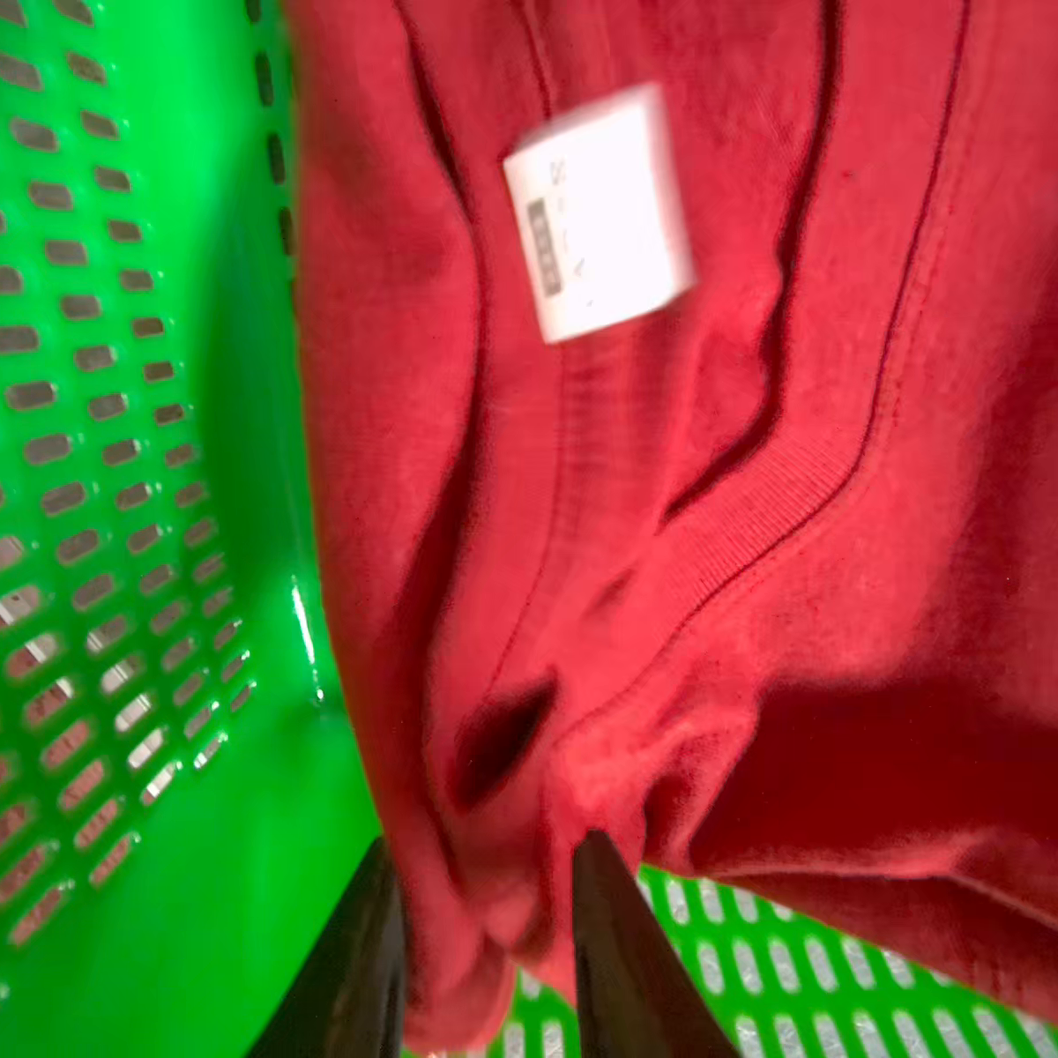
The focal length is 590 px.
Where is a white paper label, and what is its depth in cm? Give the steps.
Position in the image: (593, 185)
Opposite edges: (520, 232), (677, 195)
Apparent span = √((677 − 520)² + (232 − 195)²) = 161 px
Real span ≈ 2.1 cm
Distance = focal length × real span ÷ apparent span = 590 × 2.1 ÷ 161 = 7.7 cm
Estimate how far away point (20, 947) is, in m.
0.086
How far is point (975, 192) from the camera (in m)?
0.080
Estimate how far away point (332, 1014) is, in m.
0.061
